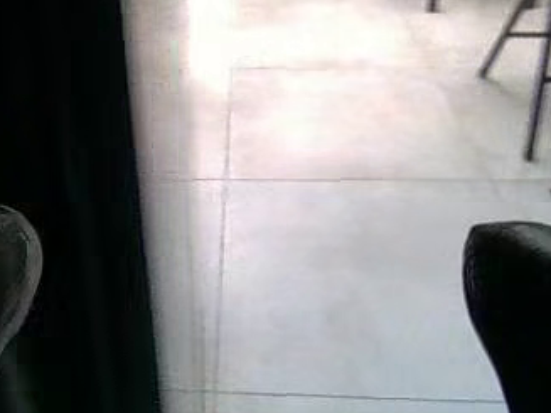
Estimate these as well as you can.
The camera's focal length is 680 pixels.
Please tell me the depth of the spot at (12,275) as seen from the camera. 9.3 cm
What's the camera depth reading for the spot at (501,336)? 9.8 cm
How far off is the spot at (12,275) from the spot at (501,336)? 6.8 cm
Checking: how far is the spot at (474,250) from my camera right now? 10.6 cm
